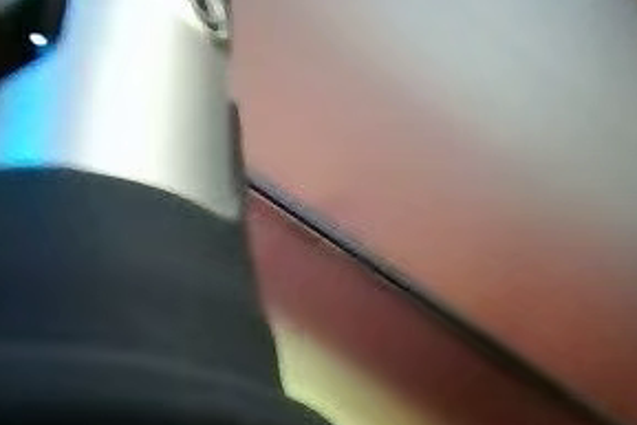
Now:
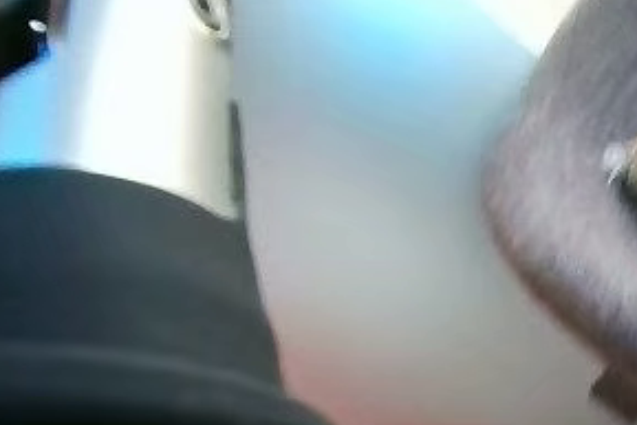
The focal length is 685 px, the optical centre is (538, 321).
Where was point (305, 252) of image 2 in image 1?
[441, 9]
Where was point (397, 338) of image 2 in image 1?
[526, 99]
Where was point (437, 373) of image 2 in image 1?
[562, 134]
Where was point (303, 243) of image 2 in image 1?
[438, 0]
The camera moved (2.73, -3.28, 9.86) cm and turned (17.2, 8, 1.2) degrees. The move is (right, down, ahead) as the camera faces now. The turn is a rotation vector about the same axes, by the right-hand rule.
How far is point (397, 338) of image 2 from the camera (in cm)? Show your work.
Match in image 1: (526, 99)
Lens distortion: small
Corrected for the turn = (526, 99) rotated by (-17.2, -8, -1.2) degrees = (429, 312)
Shift in x = 429 - 397 = 32 px
Pixels from centre = 429 - 538 = -109 px
Depth = (focal length * move right - pixels from centre * move ahead) / shift = (685 * 2.73 - (-109) * 9.86) / 32 = (1870.05 - (-1074.74)) / 32 = 2944.79 / 32 = 92.0 cm
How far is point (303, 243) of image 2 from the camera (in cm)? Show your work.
Match in image 1: (438, 0)
Lens distortion: small
Corrected for the turn = (438, 0) rotated by (-17.2, -8, -1.2) degrees = (346, 223)
Shift in x = 346 - 303 = 43 px
Pixels from centre = 346 - 538 = -192 px
Depth = (focal length * move right - pixels from centre * move ahead) / shift = (685 * 2.73 - (-192) * 9.86) / 43 = (1870.05 - (-1893.12)) / 43 = 3763.17 / 43 = 87.5 cm
